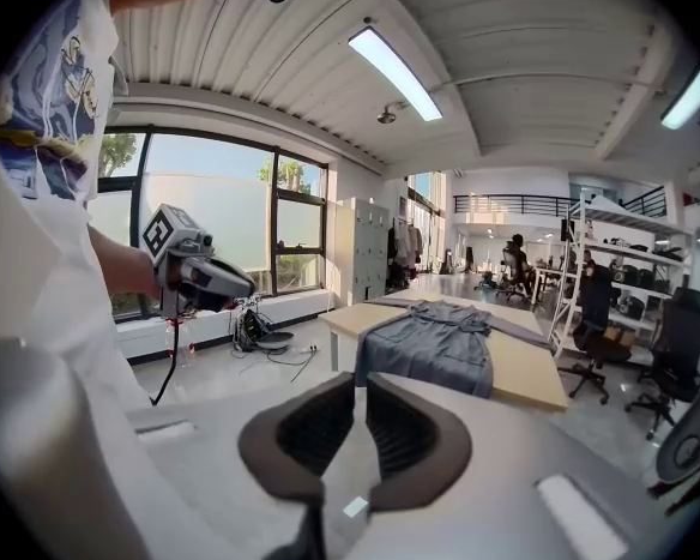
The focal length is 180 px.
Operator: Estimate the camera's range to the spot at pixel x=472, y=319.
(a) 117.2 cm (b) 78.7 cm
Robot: (b) 78.7 cm
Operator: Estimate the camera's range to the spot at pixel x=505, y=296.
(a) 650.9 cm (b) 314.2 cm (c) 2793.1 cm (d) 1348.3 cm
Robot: (b) 314.2 cm
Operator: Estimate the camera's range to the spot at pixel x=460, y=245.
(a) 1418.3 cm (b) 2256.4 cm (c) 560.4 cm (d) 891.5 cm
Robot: (c) 560.4 cm
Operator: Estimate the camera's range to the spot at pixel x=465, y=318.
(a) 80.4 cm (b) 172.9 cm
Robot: (a) 80.4 cm
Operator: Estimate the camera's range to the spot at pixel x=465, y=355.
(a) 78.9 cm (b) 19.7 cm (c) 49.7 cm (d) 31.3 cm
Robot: (c) 49.7 cm
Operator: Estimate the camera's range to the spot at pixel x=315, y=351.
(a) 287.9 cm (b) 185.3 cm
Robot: (b) 185.3 cm
